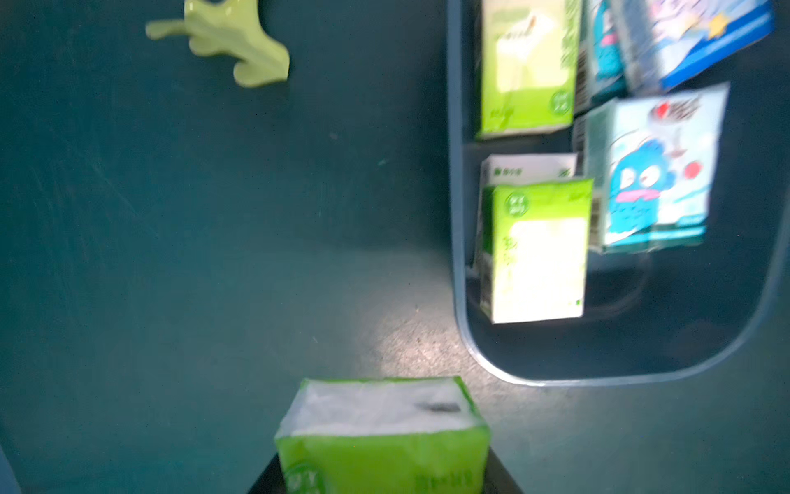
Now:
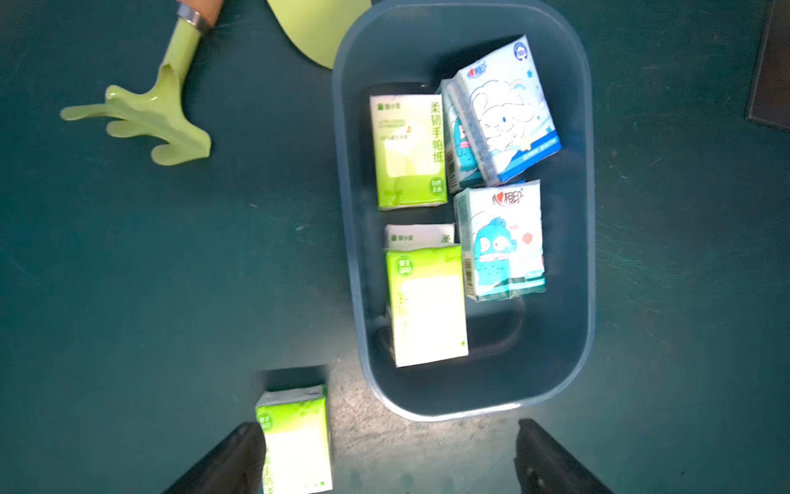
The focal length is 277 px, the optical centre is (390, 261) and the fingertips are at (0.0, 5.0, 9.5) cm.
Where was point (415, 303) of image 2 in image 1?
[525, 251]
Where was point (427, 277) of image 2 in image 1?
[544, 220]
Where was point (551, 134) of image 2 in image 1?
[759, 10]
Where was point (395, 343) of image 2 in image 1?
[494, 296]
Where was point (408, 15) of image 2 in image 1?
out of view
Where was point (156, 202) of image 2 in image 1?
[238, 131]
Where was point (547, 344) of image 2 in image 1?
[681, 313]
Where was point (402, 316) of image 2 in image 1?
[507, 265]
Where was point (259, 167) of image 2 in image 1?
[341, 90]
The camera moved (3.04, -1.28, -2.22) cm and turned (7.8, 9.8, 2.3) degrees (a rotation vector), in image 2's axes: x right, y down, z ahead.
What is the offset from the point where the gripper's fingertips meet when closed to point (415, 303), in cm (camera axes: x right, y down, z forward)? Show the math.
Same point in image 1: (525, 251)
Lens distortion: small
Corrected for the turn = (525, 251) rotated by (-7.8, -9.8, -2.3) degrees = (471, 284)
Shift in x = 471 - 415 = 56 px
Pixels from centre = 471 - 390 = 81 px
Depth = (focal length * move right - pixels from centre * move ahead) / shift = (277 * 3.04 - 81 * (-2.22)) / 56 = (842.08 - (-179.82)) / 56 = 1021.9 / 56 = 18.2 cm
Right of the camera ~ 1.7 cm
Down from the camera ~ 2.6 cm
From the fingertips = (right, down, depth) - fingertips = (1.7, 2.6, 18.2) - (0.0, 5.0, 9.5) = (1.7, -2.4, 8.7) cm
Would closing now pinch that exact spot? no
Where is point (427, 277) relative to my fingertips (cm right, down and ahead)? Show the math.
Same point in image 1: (544, 220)
Lens distortion: small
Corrected for the turn = (544, 220) rotated by (-7.8, -9.8, -2.3) degrees = (485, 255)
Shift in x = 485 - 427 = 58 px
Pixels from centre = 485 - 390 = 95 px
Depth = (focal length * move right - pixels from centre * move ahead) / shift = (277 * 3.04 - 95 * (-2.22)) / 58 = (842.08 - (-210.9)) / 58 = 1052.98 / 58 = 18.2 cm
Right of the camera = (x - centre x) * depth / focal length = (427 - 390) * 18.2 / 277 = 2.4 cm
Down from the camera = (y - centre y) * depth / focal length = (277 - 261) * 18.2 / 277 = 1.1 cm
From the fingertips = (right, down, depth) - fingertips = (2.4, 1.1, 18.2) - (0.0, 5.0, 9.5) = (2.4, -3.9, 8.7) cm
Would closing now pinch that exact spot? no
